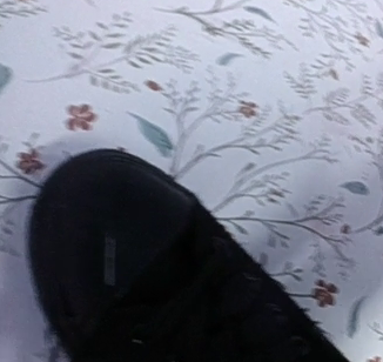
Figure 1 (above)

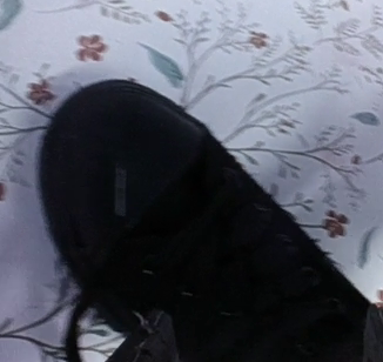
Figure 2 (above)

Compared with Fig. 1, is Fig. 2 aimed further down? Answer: yes
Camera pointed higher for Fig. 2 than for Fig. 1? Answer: no
